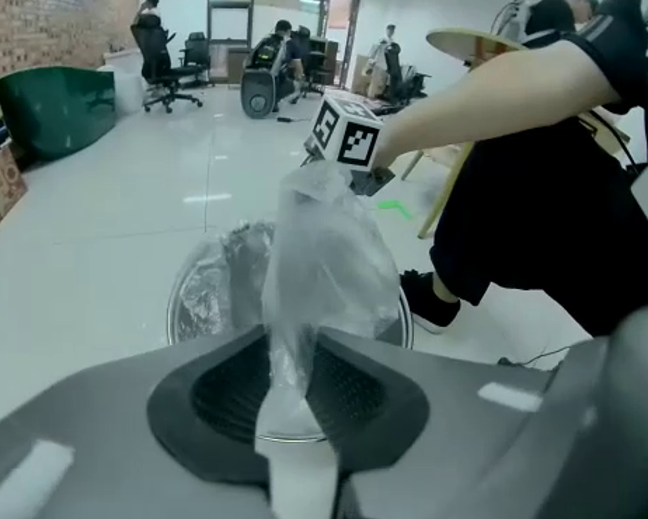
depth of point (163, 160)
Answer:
about 0.849 m
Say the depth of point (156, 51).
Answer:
about 1.067 m
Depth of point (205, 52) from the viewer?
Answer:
about 2.334 m
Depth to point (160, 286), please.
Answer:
about 0.459 m
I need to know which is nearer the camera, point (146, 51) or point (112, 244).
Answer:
point (112, 244)
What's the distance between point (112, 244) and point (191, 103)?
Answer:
about 2.436 m
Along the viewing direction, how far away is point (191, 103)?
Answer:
about 1.788 m
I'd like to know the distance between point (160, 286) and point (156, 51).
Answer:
about 2.562 m
